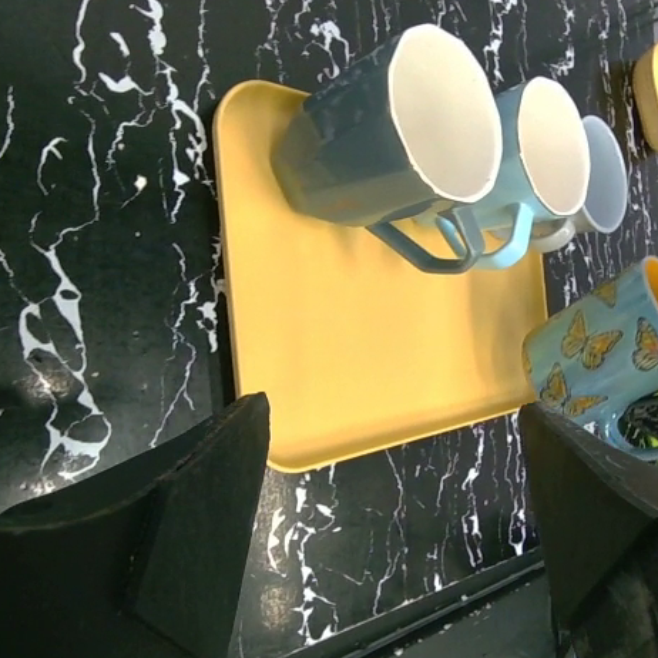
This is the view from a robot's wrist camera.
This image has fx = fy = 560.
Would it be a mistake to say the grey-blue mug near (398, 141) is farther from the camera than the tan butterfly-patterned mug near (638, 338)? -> Yes.
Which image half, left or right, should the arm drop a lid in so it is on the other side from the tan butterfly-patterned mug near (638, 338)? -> Left.
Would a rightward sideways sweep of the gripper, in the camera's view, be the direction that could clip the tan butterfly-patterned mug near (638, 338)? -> Yes.
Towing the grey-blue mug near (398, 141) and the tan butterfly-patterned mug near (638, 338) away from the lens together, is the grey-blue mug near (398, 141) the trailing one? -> Yes.
